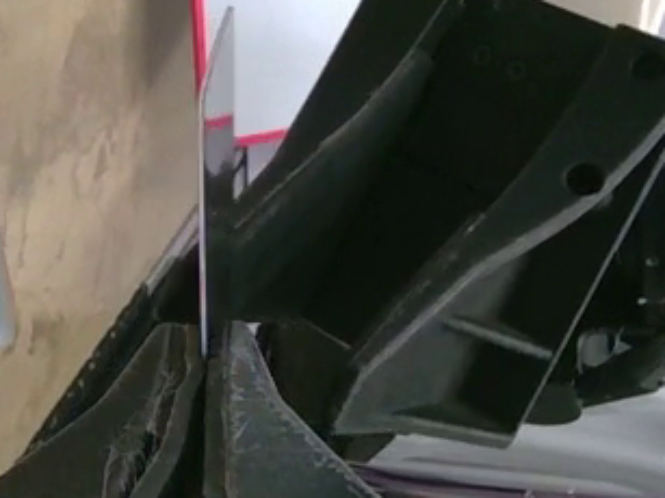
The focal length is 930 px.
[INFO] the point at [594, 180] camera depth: 0.207 meters.
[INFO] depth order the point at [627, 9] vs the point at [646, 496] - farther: The point at [646, 496].
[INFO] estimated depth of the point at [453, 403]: 0.218 meters.
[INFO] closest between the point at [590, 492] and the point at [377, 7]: The point at [377, 7].
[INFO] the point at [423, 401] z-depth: 0.202 meters.
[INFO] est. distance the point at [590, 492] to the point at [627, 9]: 0.337 meters.
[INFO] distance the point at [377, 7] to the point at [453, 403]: 0.098 meters.
